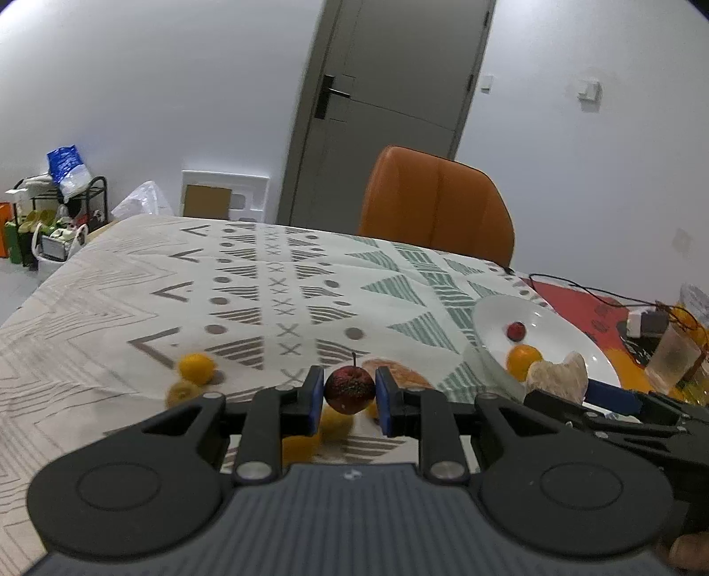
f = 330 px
Question: the small red fruit near (516, 331) vs the small dark-red apple near (348, 391), which is further away
Answer in a sentence.
Answer: The more distant is the small red fruit.

Question: Give me the depth of the patterned tablecloth near (248, 305). (in inches) Tell me briefly.
Answer: Looks like 12.2 inches.

Question: Which of the point at (175, 97) and the point at (80, 286) is at the front, depth-wise? Answer in a sentence.
Answer: The point at (80, 286) is closer to the camera.

Question: Can you see whether the point at (189, 92) or the point at (340, 347) is farther from the camera? Answer in a sentence.
Answer: The point at (189, 92) is more distant.

Question: I want to know how far the point at (392, 445) is from the camera. (in inches) Answer in a sentence.
Answer: It's about 8.4 inches away.

